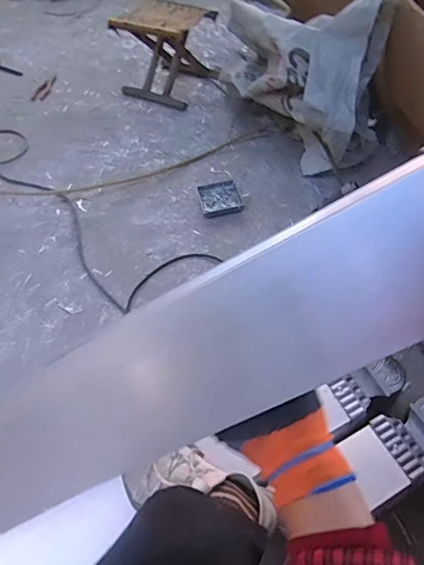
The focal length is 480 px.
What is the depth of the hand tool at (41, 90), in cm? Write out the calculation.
Opposite edges: (55, 74), (33, 102)
True size parallel to the image plane ≈ 12.9 cm
Size in pixels = √((55 - 33)² + (102 - 74)²) = 36 px
Depth = focal length · true size / size in pixels = 480 · 12.9 / 36 = 172.0 cm
